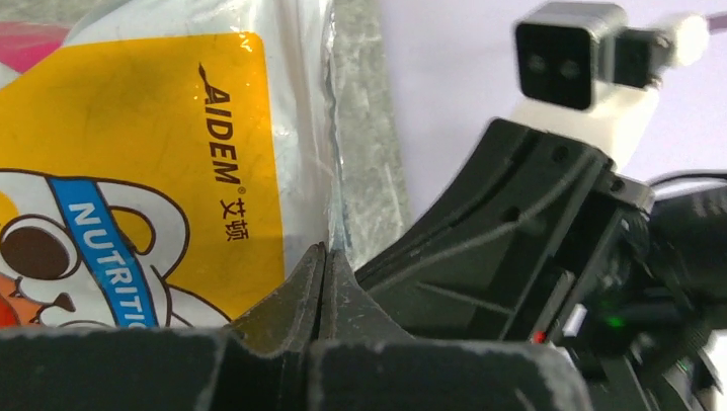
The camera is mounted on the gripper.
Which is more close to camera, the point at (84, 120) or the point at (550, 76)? The point at (84, 120) is closest.
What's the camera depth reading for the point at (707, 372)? It's about 269 mm away.
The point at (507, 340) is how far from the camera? About 193 mm from the camera.
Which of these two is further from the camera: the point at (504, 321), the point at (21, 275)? The point at (504, 321) is deeper.
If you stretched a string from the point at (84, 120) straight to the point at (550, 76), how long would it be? Best guess: 197 mm.
